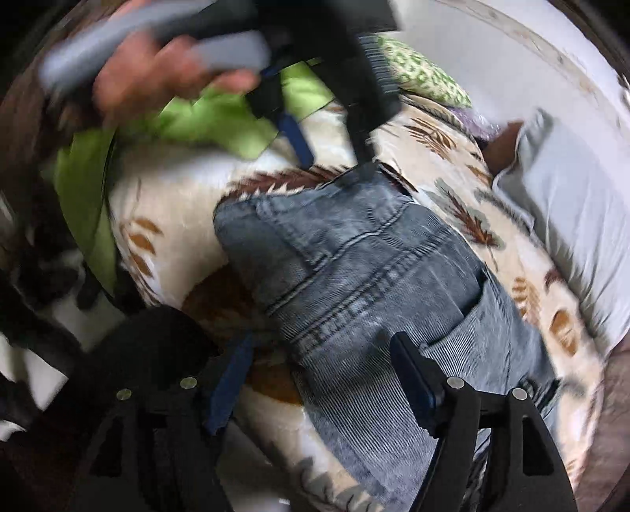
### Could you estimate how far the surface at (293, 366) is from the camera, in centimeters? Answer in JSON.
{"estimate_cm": 14}

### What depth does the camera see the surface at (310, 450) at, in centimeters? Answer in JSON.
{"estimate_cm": 13}

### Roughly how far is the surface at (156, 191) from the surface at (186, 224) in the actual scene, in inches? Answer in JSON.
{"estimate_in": 2}

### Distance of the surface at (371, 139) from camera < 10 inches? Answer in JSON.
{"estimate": true}

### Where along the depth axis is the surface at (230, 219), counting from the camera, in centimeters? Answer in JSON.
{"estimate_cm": 14}

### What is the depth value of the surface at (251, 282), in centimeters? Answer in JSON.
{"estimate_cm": 13}

